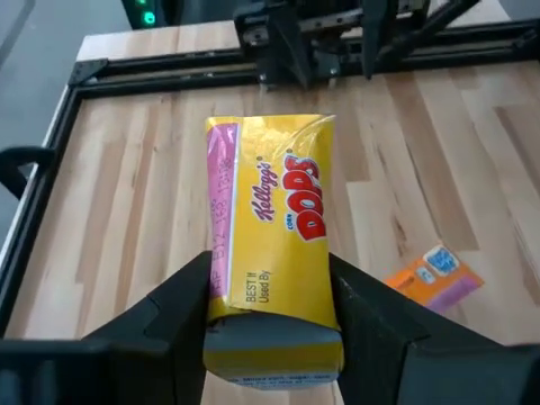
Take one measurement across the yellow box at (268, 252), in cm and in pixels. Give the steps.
Real span ≈ 2.8 cm
Opposite edges: (213, 252), (327, 252)
Apparent span = 327 - 213 = 114 px
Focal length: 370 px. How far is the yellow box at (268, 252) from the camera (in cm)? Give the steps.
Distance from the camera = focal length * real span / apparent span = 370 * 2.8 / 114 = 9.1 cm
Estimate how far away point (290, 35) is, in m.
0.349
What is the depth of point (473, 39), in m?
0.569
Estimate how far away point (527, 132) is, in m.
0.481
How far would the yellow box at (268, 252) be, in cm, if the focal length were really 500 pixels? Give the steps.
Distance from the camera = focal length * real span / apparent span = 500 * 2.8 / 114 = 12.3 cm
